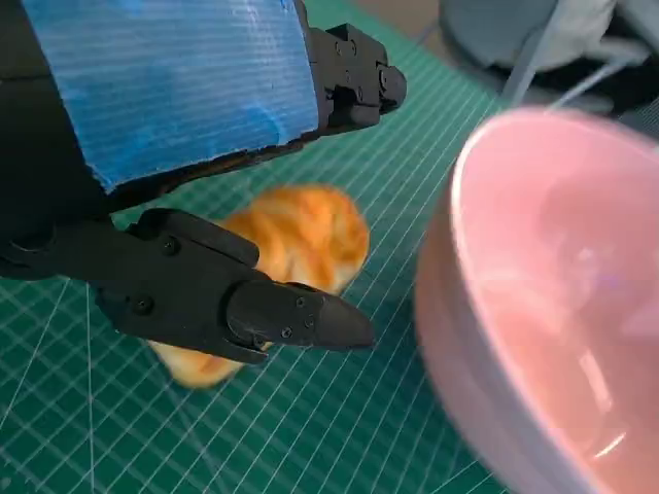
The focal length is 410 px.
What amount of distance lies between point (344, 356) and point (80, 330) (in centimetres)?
12.1

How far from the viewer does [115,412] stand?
0.161m

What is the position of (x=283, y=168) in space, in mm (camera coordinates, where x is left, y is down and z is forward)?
(29, -53, 263)

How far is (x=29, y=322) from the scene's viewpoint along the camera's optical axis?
0.554 feet

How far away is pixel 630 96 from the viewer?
0.820 m

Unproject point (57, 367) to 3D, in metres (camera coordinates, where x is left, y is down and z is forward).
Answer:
(0.110, 0.048, 0.163)

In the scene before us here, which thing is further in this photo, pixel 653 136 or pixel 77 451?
pixel 653 136

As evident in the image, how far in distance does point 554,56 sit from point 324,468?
872mm

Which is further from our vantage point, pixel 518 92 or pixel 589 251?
pixel 518 92

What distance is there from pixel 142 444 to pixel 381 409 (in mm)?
106

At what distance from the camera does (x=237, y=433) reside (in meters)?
0.170

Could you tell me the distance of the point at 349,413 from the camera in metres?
0.190

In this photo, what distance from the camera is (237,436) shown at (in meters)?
0.170

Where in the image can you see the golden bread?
(299, 242)

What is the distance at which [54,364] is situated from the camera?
16.3 cm

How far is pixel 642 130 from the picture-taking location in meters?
0.842

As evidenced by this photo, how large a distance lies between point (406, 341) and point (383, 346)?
15 millimetres

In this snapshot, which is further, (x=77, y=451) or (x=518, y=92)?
(x=518, y=92)
